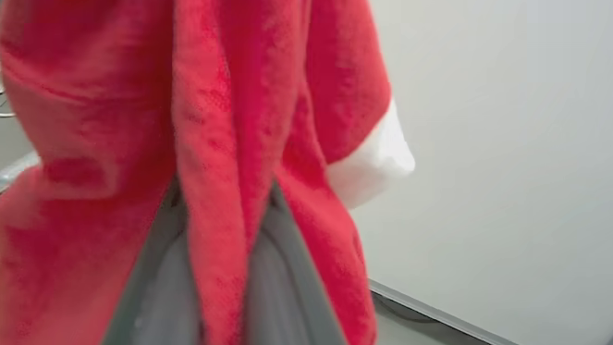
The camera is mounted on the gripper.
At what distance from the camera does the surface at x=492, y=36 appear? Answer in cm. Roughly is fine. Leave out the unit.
53
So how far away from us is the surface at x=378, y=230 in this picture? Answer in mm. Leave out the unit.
708
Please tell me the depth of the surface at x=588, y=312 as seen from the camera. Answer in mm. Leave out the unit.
662
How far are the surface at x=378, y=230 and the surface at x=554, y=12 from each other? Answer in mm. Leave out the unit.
362
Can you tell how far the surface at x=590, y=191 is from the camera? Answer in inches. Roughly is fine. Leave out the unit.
23
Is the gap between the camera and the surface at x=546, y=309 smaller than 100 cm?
Yes.
